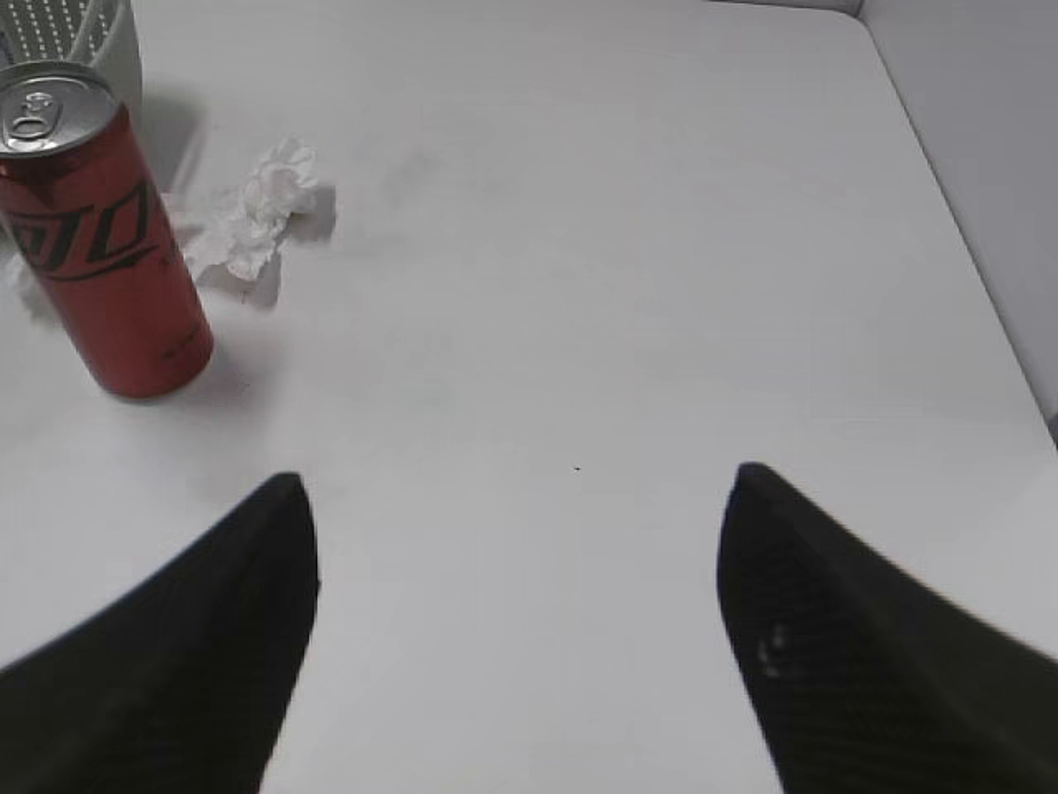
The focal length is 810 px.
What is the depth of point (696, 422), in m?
0.390
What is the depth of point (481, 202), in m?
0.477
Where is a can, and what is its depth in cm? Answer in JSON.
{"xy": [83, 214], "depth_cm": 29.2}
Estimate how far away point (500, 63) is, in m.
0.567
